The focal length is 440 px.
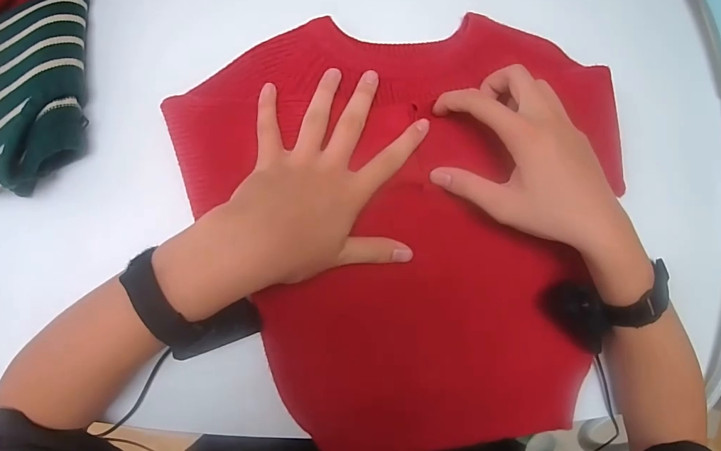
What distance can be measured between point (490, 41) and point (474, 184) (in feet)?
0.489

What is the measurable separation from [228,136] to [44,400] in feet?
0.837

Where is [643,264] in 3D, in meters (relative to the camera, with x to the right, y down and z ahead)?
(0.217, 0.023, 0.282)

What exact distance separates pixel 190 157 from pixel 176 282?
11.3 centimetres

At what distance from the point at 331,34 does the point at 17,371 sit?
0.385m

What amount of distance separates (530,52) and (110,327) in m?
0.423

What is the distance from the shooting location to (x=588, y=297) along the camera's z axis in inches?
12.29

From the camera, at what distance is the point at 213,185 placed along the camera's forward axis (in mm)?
308

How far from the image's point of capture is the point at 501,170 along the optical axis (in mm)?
349

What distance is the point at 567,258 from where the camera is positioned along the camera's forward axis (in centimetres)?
36.0

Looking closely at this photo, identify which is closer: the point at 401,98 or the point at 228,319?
the point at 228,319

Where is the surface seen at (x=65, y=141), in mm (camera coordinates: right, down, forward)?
(-241, -78, 298)

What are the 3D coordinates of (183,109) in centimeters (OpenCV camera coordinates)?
(-13.8, -9.6, 32.0)

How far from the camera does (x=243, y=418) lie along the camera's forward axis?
2.080 feet

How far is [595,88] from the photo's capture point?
14.01 inches

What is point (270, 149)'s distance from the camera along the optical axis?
0.325m

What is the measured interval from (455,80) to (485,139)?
0.192 ft

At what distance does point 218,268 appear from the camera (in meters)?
0.246

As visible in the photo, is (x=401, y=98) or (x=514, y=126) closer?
(x=514, y=126)

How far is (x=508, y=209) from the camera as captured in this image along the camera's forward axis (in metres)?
0.310
